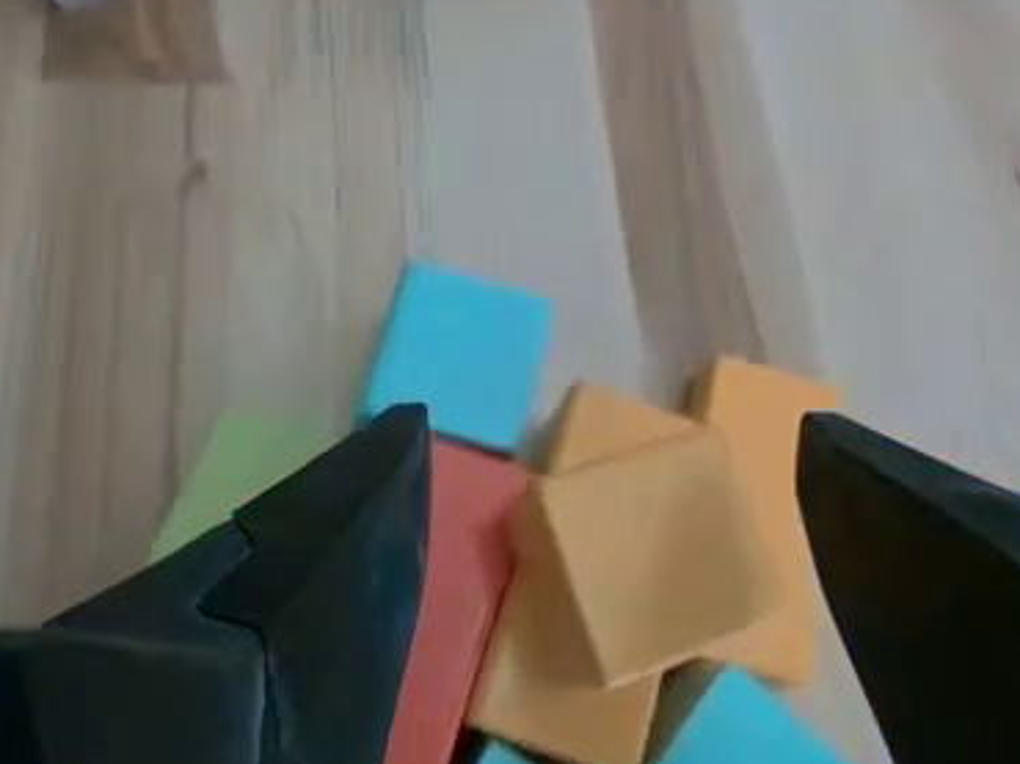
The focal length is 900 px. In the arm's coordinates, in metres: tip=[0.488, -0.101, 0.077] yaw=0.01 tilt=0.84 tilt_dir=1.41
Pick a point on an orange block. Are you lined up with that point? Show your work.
Orange block: at (643, 555)
Spot straight below the gripper: (592, 484)
Error right in the image ≈ 0.008 m
Error up in the image ≈ -0.010 m
Image right, in the arm's axes = (cos(yaw), sin(yaw)) = (cos(0.01), sin(0.01)) = (1.000, 0.010)
Image up, in the arm's axes = (-sin(yaw), cos(yaw)) = (-0.010, 1.000)
Move = error right * image right + error up * image up = 0.008 * (1.000, 0.010) + (-0.010) * (-0.010, 1.000) = (0.008, -0.010) m
New position = tip + move = (0.488, -0.101) + (0.008, -0.010) = (0.496, -0.111) m
Distance to move = sqrt(0.008^2 + (-0.010)^2) = 0.013 m
Lined up (within 0.02 m)? 0.013 < 0.02, so yes
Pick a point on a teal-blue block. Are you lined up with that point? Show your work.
Teal-blue block: at (461, 351)
Spot straight below the gripper: (592, 484)
Error right in the image ≈ -0.016 m
Error up in the image ≈ 0.030 m
Image right, in the arm's axes = (cos(yaw), sin(yaw)) = (cos(0.01), sin(0.01)) = (1.000, 0.010)
Image up, in the arm's axes = (-sin(yaw), cos(yaw)) = (-0.010, 1.000)
Move = error right * image right + error up * image up = -0.016 * (1.000, 0.010) + 0.030 * (-0.010, 1.000) = (-0.016, 0.030) m
New position = tip + move = (0.488, -0.101) + (-0.016, 0.030) = (0.472, -0.071) m
Distance to move = sqrt((-0.016)^2 + 0.030^2) = 0.034 m
Lined up (within 0.02 m)? 0.034 >= 0.02, so no
